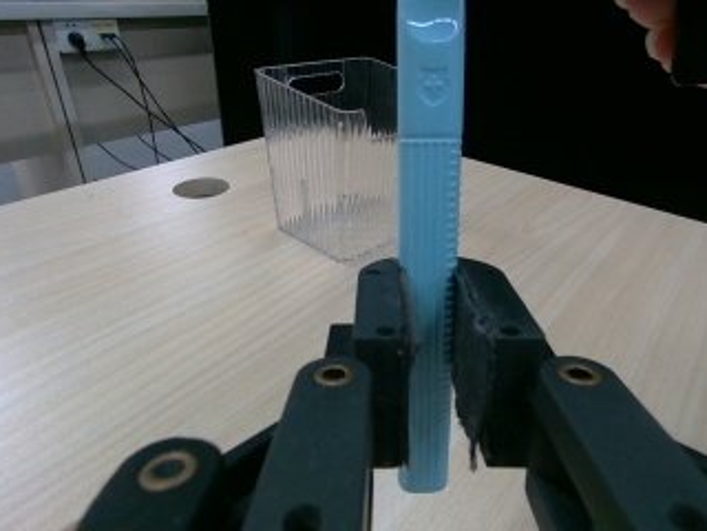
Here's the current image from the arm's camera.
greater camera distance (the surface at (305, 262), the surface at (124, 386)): the surface at (305, 262)
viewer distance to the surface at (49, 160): 5.1 feet
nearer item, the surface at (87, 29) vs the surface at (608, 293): the surface at (608, 293)
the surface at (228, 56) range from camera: 4.5 feet
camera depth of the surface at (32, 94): 4.5 feet
